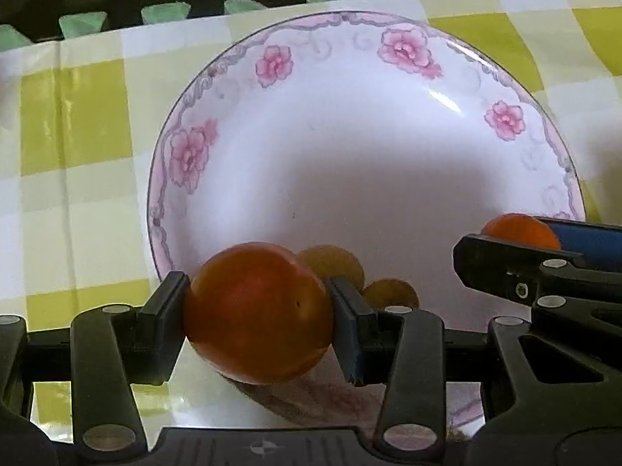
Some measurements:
<question>Suppose the red tomato at (511,227) and a cup placed at the exact middle of the image trade positions. Which way does the cup travel, left or right?</question>
<answer>right</answer>
<question>If your gaze crosses the photo side to side and lands on the red tomato at (511,227) later than the large orange-red fruit at (258,313), which edge is it heading toward, right or left?</question>
<answer>right</answer>
<question>Measuring distance in pixels from the image's bottom edge, which of the red tomato at (511,227) or the large orange-red fruit at (258,313) is farther?</question>
<answer>the red tomato</answer>
